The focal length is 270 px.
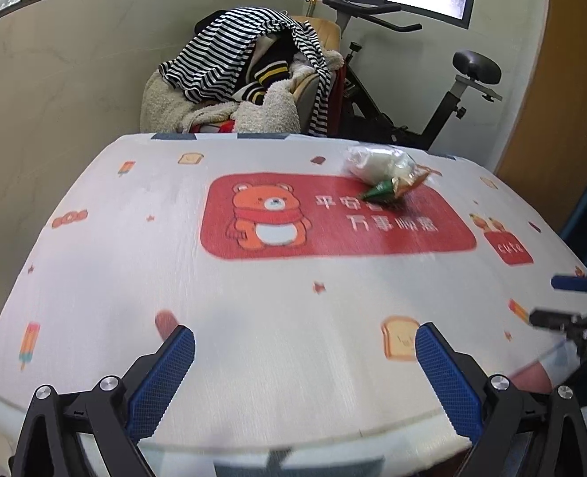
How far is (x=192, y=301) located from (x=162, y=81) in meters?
0.82

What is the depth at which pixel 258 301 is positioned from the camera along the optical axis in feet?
0.78

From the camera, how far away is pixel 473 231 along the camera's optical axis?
1.177ft

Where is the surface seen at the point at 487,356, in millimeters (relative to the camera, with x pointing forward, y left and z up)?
(203, -193, -116)

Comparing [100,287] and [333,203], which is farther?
[333,203]

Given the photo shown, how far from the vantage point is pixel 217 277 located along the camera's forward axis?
252 millimetres

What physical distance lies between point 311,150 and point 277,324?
37.0 centimetres

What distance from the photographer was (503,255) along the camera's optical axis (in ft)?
1.06

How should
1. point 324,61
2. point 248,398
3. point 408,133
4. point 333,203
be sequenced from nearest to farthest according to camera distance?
point 248,398, point 333,203, point 324,61, point 408,133

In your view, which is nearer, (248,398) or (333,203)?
(248,398)

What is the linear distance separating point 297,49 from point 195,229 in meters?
0.68

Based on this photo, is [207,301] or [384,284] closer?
[207,301]

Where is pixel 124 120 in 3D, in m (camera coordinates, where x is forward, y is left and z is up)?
(0.803, 0.627, 0.442)

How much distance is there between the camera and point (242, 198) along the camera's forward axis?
1.164 ft

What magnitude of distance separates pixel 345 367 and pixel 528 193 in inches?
30.98

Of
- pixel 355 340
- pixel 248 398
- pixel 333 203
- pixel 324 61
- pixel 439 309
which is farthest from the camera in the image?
pixel 324 61

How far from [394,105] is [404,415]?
1.40 metres

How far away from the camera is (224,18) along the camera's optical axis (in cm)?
66.6

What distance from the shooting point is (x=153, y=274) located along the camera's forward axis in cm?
24.4

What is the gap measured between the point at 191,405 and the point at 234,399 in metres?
0.03

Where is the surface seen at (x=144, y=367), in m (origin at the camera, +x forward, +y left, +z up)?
(0.076, 0.051, -0.044)

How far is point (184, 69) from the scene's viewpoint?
2.294ft

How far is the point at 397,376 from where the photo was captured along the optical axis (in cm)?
19.1
